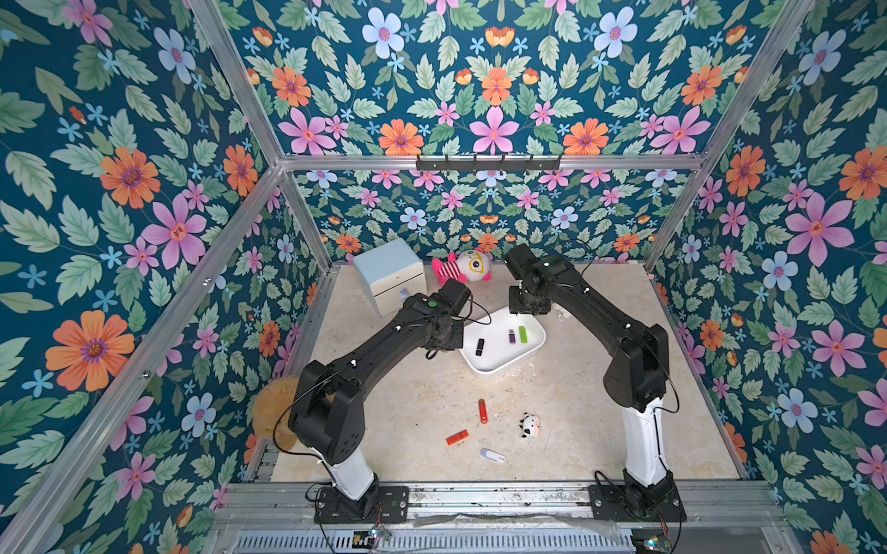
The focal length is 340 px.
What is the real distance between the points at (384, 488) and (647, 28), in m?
1.165
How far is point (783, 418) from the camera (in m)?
0.752
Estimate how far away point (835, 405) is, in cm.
64.2
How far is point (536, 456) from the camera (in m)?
0.823
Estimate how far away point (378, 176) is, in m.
1.008
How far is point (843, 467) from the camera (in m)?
0.626
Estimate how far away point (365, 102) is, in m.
0.838
